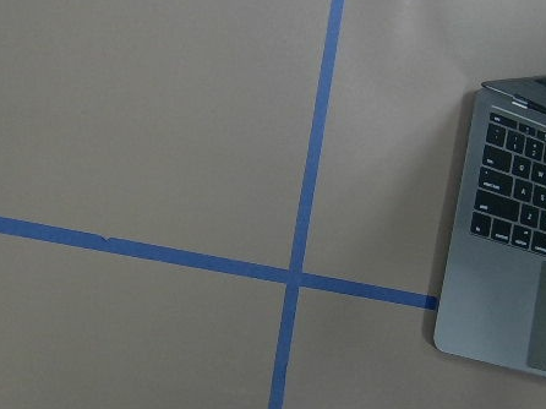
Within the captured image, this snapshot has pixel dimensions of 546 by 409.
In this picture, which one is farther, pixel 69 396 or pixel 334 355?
pixel 334 355

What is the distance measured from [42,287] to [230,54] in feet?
0.658

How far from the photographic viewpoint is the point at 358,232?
1.374 ft

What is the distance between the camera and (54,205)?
35.2 centimetres

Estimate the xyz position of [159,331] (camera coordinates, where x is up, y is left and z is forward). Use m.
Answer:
(-0.082, 0.074, 0.366)

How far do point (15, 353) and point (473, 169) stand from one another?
35.2 cm

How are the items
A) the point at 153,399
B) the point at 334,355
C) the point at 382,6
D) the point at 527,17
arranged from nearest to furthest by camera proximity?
1. the point at 153,399
2. the point at 334,355
3. the point at 382,6
4. the point at 527,17

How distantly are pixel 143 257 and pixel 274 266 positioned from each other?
90 millimetres

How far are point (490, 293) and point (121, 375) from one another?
0.280 m

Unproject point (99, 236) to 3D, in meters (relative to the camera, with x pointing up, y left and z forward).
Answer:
(-0.021, 0.111, 0.359)

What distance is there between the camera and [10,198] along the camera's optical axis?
34.4 centimetres

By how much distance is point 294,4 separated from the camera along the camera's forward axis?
41.9 cm

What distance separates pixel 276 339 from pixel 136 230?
0.121 m

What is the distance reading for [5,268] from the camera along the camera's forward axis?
34.0 cm

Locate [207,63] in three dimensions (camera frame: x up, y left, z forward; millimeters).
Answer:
(98, 46, 393)

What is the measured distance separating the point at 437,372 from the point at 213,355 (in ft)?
0.565

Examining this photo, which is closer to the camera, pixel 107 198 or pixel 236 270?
pixel 107 198

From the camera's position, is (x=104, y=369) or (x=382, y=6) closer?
(x=104, y=369)

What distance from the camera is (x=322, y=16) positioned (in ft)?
1.395

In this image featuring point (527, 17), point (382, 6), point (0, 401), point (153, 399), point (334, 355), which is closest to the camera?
point (0, 401)

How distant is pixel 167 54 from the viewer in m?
0.384

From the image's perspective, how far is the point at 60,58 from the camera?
361 millimetres

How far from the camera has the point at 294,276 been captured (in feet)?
1.310
